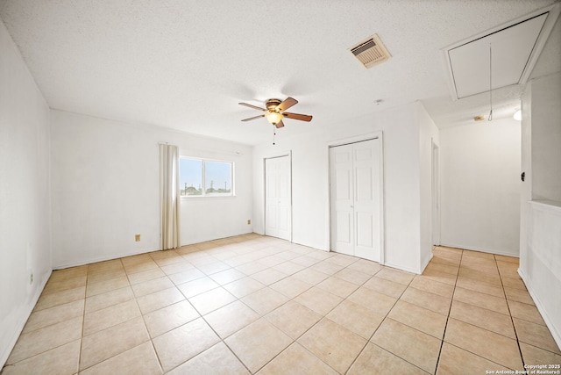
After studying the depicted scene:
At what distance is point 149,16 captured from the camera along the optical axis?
1532 millimetres

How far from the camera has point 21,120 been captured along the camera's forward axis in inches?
81.2

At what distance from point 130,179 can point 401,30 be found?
4735 mm

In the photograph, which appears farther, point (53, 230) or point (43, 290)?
point (53, 230)

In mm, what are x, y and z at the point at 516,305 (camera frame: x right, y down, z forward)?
(2584, 1285, 2213)

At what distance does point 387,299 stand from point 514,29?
108 inches

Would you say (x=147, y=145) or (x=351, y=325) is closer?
(x=351, y=325)

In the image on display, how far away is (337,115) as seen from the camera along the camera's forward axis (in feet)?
11.9

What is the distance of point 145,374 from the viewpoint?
1438 mm

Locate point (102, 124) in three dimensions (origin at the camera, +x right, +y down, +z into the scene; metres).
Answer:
(-3.26, -1.15, 3.70)

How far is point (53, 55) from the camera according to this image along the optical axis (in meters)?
1.99

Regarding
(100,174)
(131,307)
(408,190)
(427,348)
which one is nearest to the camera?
(427,348)

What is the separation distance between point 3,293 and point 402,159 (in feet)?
15.0

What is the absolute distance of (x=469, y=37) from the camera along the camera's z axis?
68.2 inches

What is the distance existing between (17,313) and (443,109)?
579 centimetres

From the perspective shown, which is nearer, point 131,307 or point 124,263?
point 131,307

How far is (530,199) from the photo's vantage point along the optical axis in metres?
2.53

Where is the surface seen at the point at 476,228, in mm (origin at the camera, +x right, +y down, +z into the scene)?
(3964, 834, 4094)

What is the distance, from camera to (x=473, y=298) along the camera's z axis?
2371 mm

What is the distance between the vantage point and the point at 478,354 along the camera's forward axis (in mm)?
1579

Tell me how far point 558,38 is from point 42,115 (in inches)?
231

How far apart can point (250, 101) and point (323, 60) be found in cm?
129

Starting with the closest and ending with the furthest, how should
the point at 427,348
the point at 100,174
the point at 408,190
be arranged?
the point at 427,348 < the point at 408,190 < the point at 100,174
